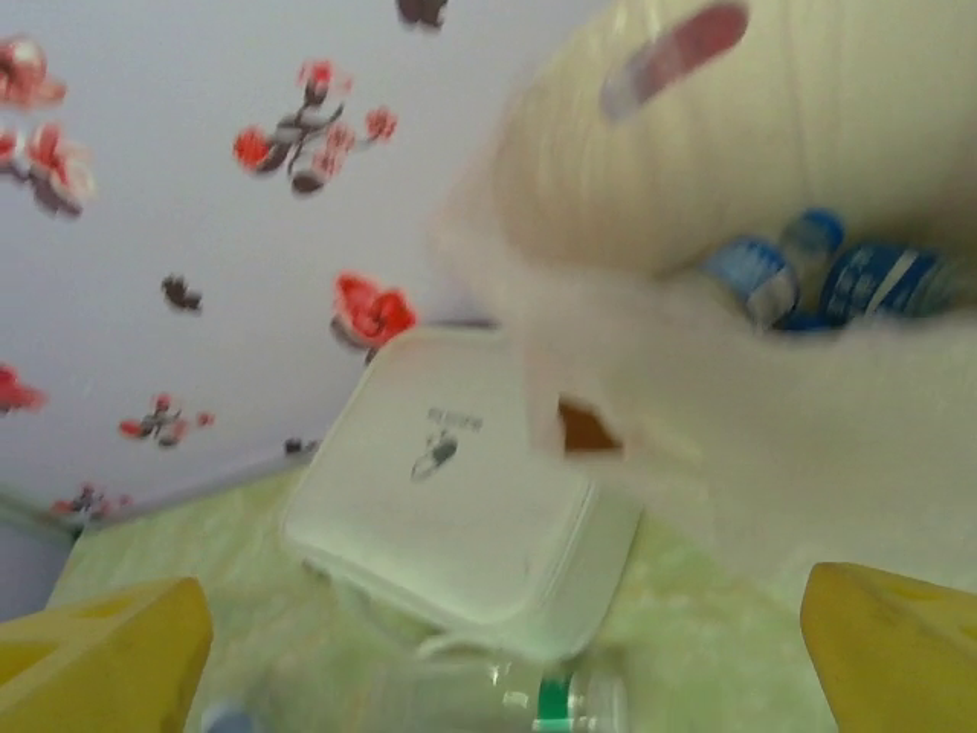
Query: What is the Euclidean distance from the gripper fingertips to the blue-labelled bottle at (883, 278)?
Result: 32.4 cm.
